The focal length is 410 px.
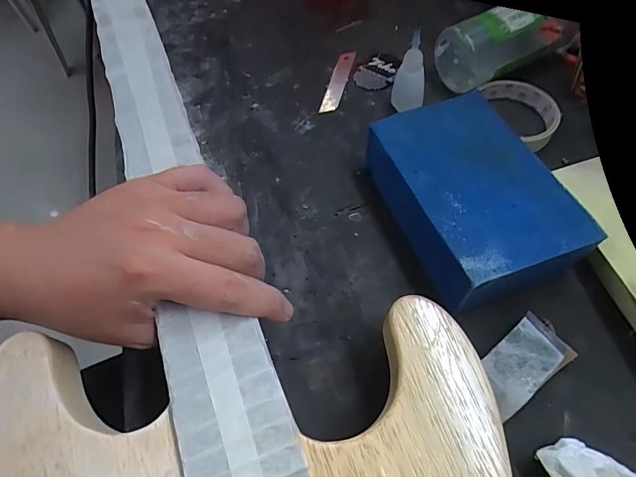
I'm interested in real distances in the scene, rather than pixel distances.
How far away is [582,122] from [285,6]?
358mm

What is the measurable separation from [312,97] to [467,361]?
30.8cm

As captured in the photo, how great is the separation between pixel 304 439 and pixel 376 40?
44.2 centimetres

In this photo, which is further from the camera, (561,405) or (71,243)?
(561,405)

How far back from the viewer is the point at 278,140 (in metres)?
0.411

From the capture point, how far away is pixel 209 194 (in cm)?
24.8

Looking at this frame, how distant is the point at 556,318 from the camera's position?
11.66 inches

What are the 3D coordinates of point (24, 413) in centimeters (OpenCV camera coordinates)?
(-16.1, 9.6, 22.2)

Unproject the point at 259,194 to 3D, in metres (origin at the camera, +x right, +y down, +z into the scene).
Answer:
(-0.054, -0.041, 0.371)

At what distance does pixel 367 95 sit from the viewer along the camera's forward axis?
43.3 cm

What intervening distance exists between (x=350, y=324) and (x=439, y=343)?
0.267 feet

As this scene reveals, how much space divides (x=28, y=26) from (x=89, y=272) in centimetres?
231.4

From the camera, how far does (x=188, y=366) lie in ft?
0.729

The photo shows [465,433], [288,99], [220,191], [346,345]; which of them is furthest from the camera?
[288,99]

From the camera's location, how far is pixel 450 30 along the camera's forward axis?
0.399 metres

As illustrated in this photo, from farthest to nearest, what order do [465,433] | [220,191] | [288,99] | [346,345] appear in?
[288,99]
[346,345]
[220,191]
[465,433]

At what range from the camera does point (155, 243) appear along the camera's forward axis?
220mm

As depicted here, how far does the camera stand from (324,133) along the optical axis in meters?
0.404

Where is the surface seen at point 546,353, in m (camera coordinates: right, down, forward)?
(0.152, 0.076, 0.270)

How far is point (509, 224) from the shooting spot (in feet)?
0.914

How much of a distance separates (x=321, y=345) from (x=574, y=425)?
173mm

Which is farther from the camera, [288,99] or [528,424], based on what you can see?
[288,99]

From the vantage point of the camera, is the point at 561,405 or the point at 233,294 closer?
the point at 233,294
